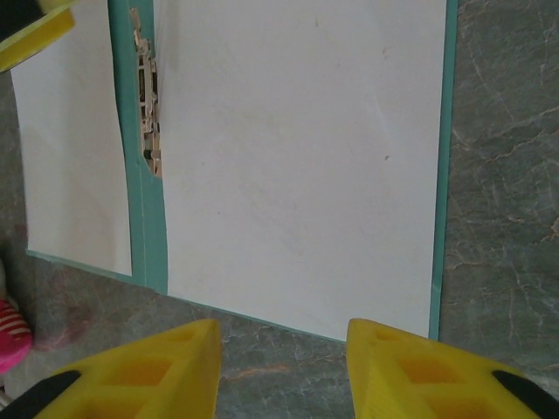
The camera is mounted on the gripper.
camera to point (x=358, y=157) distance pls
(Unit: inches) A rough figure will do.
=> Its depth is about 8 inches.
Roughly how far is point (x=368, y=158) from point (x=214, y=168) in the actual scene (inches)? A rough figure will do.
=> Around 5 inches, point to point.
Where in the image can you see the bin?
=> This photo doesn't show any bin.
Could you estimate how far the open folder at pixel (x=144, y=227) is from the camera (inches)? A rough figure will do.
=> Its depth is about 12 inches.
